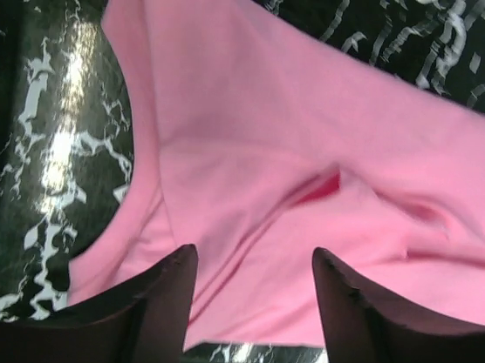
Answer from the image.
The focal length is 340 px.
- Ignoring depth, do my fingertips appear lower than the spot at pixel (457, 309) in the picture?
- No
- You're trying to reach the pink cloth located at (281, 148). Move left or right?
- Right
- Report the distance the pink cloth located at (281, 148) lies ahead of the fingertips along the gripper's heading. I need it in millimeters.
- Approx. 87 mm
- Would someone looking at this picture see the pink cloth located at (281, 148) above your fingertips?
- Yes
